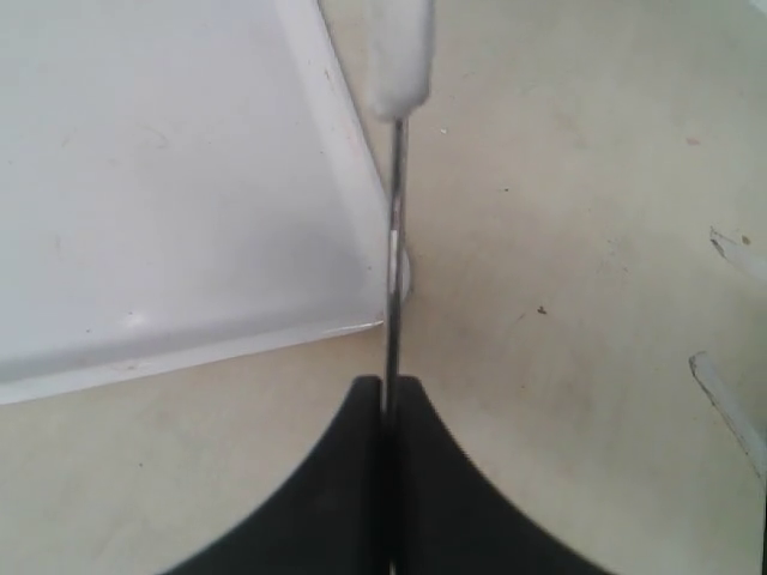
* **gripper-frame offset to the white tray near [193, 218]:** 8 cm to the left, 0 cm up and 14 cm forward.
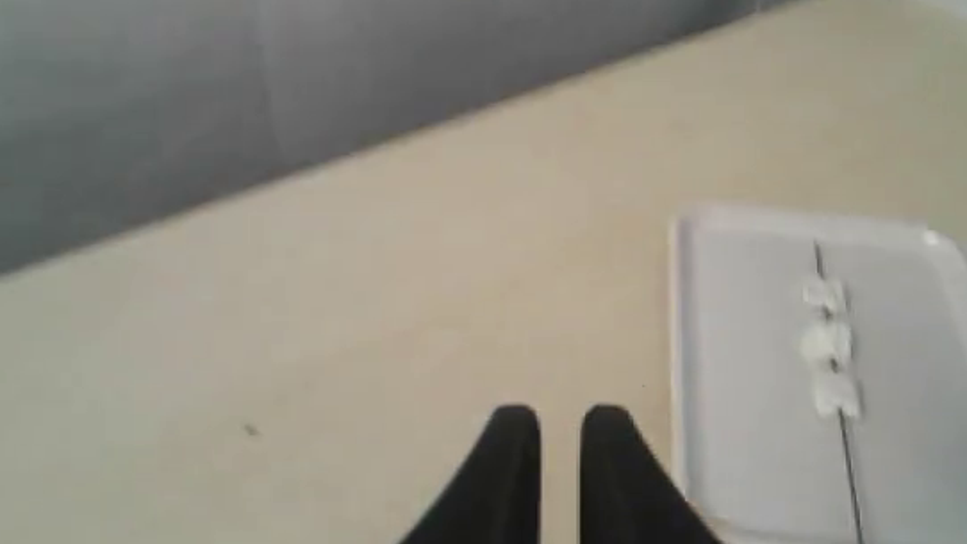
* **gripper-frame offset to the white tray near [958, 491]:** 20 cm to the right, 21 cm down and 27 cm forward.
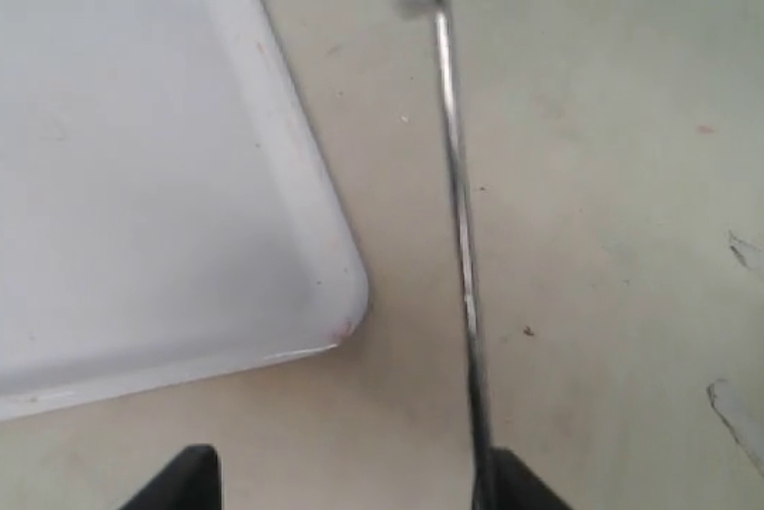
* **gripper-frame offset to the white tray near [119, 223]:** 8 cm to the left, 1 cm up and 14 cm forward.
